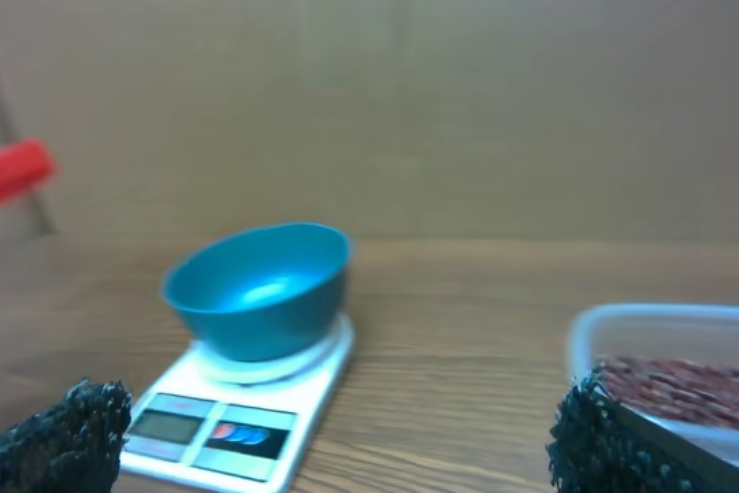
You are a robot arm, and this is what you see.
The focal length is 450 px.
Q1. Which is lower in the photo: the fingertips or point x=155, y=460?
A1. point x=155, y=460

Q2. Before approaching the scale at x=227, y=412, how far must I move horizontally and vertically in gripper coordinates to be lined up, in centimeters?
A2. left 9.4, down 19.1

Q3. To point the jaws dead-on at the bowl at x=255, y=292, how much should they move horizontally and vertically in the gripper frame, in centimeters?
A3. left 9.8, down 16.8

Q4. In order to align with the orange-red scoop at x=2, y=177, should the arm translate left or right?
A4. left

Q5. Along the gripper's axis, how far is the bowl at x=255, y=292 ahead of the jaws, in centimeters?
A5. 33.1

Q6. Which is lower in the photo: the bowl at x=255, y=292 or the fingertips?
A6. the fingertips

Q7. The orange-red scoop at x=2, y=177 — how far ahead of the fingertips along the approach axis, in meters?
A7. 0.218

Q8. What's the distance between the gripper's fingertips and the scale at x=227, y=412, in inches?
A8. 11.2

